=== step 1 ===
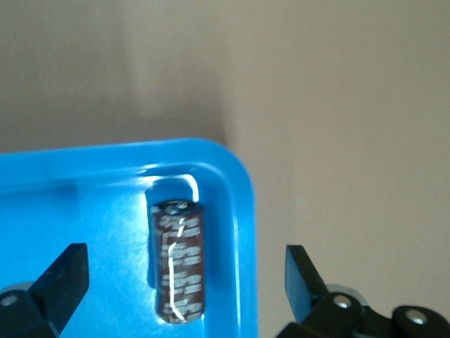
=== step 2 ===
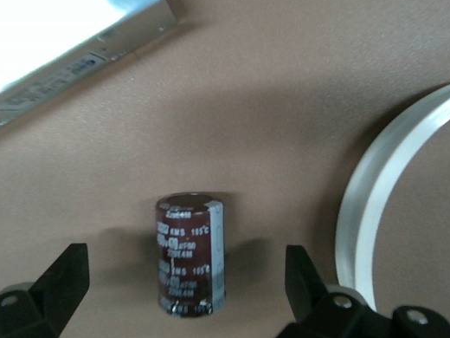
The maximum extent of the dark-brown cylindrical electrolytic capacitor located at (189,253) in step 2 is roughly 2.0 inches.
